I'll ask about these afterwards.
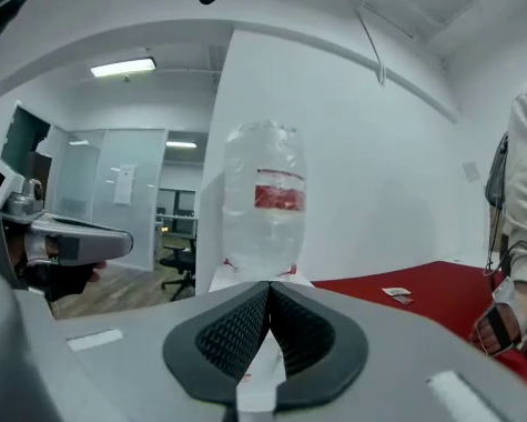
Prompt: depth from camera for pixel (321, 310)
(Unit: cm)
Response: Roughly 7.3 centimetres

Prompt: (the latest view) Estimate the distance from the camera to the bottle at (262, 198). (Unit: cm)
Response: Roughly 40.9 centimetres

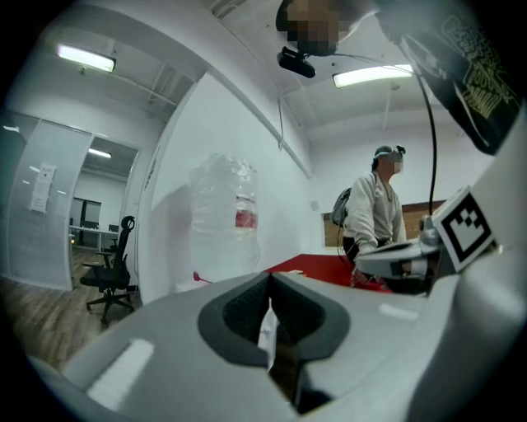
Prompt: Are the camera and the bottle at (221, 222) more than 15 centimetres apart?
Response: Yes

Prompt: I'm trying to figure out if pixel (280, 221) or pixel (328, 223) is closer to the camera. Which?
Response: Pixel (280, 221)

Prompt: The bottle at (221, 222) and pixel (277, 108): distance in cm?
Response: Roughly 165.9 centimetres

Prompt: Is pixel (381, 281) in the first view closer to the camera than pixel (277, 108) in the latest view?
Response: Yes

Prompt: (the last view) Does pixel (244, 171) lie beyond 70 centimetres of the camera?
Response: No

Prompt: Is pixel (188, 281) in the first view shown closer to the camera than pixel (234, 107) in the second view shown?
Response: No

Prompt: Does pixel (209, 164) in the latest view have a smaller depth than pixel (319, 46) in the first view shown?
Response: Yes

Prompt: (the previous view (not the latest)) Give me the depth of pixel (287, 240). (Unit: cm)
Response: Roughly 42.3 centimetres

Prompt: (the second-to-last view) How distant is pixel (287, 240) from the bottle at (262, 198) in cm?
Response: Roughly 12.2 centimetres

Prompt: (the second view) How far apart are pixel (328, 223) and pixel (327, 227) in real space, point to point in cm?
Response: Roughly 6.7 centimetres

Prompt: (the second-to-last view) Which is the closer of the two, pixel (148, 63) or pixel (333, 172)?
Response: Pixel (333, 172)

